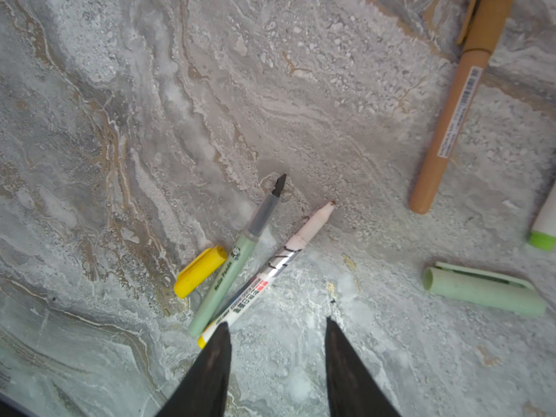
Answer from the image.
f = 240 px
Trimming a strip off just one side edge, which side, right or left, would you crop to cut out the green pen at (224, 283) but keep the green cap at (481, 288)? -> left
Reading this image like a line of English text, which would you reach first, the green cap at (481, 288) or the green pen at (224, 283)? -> the green pen
